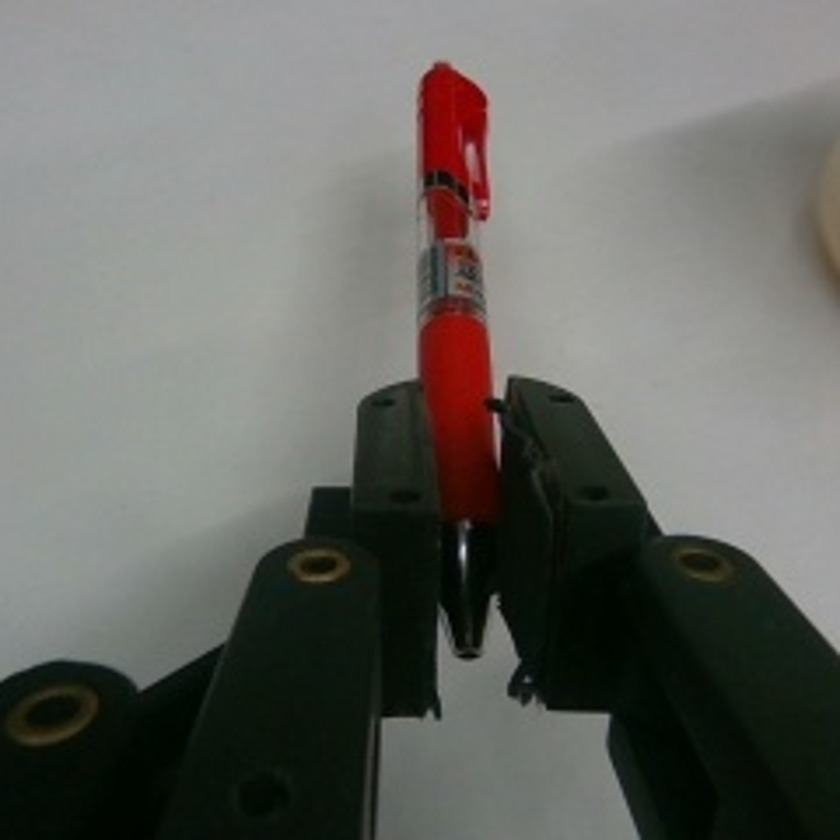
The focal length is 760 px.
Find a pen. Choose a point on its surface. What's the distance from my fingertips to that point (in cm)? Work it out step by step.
Where the fingertips would meet: at (456, 471), depth ≈ 11.4 cm
Pen: at (449, 96), depth ≈ 17.3 cm
Forward = object depth − fingertip depth = 17.3 − 11.4 = 5.9 cm
Right of the fingertips ≈ 0.3 cm
Down from the fingertips ≈ -8.1 cm
Total distance = √(forward² + right² + down²) = √(5.9² + 0.3² + (-8.1)²) = 10.0 cm
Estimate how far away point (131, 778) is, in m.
0.058
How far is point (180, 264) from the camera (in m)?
0.195
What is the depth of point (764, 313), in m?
0.190
